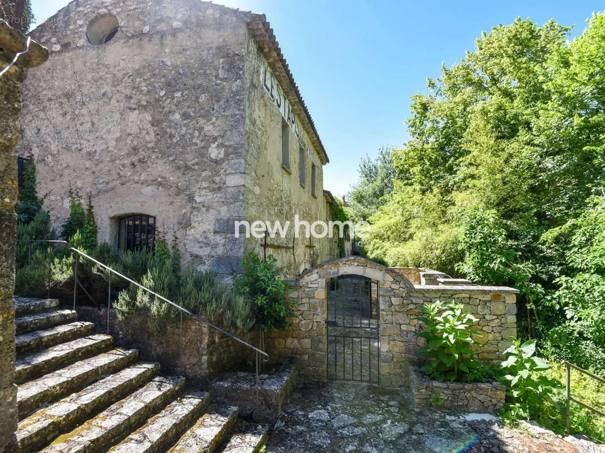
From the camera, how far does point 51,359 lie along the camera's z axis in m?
3.64

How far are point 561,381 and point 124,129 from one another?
10.0m

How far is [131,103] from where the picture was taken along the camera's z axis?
263 inches

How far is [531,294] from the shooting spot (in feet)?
28.4

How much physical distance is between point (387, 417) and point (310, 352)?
171 cm

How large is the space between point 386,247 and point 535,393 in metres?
8.79

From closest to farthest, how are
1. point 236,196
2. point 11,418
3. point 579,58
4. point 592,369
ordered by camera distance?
point 11,418
point 236,196
point 592,369
point 579,58

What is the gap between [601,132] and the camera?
9.01m

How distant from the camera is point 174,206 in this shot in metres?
6.33

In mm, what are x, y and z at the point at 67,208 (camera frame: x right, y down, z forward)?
(-4905, -386, 6934)

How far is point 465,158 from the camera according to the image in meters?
11.4

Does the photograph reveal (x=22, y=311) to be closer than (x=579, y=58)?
Yes

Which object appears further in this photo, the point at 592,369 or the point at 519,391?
the point at 592,369

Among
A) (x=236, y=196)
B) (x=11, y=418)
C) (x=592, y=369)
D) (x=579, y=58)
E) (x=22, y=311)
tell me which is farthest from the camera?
(x=579, y=58)

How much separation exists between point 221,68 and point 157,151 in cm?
200

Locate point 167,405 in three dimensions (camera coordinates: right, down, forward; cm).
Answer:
(-157, 208, 387)

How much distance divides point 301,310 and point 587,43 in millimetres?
10627

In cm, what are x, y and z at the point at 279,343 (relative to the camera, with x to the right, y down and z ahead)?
(-42, 216, 616)

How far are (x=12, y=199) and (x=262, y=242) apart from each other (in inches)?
189

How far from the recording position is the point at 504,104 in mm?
11958

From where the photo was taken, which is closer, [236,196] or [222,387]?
[222,387]

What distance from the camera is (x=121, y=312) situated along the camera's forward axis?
4630mm

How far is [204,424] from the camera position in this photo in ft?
12.4
